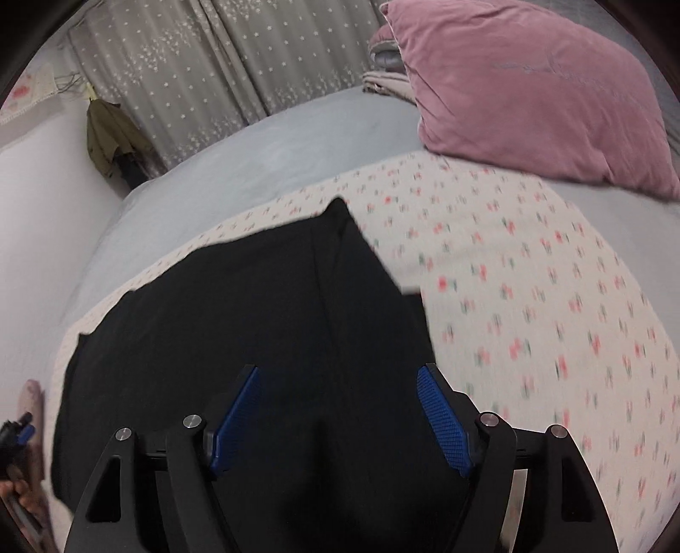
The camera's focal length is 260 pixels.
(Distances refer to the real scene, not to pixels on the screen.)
measured distance the point at [249, 306] to the point at [350, 488]: 16.0 centimetres
3D dist the point at [404, 435] to the point at [369, 81]: 108.8 centimetres
the point at [369, 81] z-depth: 73.7 centimetres
closest between the point at [404, 435] and the point at [249, 306]: The point at [404, 435]
the point at [381, 297] z distance from camera: 18.2 centimetres
the point at [444, 87] z-depth: 26.7 centimetres
distance from camera to the point at [350, 488]: 11.9 centimetres
